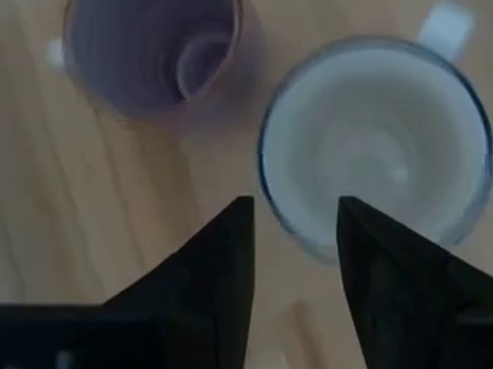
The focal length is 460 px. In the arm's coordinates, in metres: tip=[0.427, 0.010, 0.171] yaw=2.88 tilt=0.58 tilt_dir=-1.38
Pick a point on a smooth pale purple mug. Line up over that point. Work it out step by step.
Smooth pale purple mug: at (154, 46)
Where the gripper would land: (359, 218)
Gap right in the picture ≈ -0.107 m
Gap up in the picture ≈ 0.098 m
Picture right, in the arm's axes = (cos(yaw), sin(yaw)) = (cos(2.88), sin(2.88)) = (-0.966, 0.259)
Picture up, in the arm's axes = (-sin(yaw), cos(yaw)) = (-0.259, -0.966)
Move = gap right · picture right + gap up · picture up = -0.107 · (-0.966, 0.259) + 0.098 · (-0.259, -0.966) = (0.078, -0.122) m
Target = tip + move = (0.427, 0.010) + (0.078, -0.122) = (0.505, -0.112) m
Length of the move = √(0.078² + (-0.122)²) = 0.145 m
Lined up before moving (within 0.02 m)? 0.145 ≥ 0.02, so no
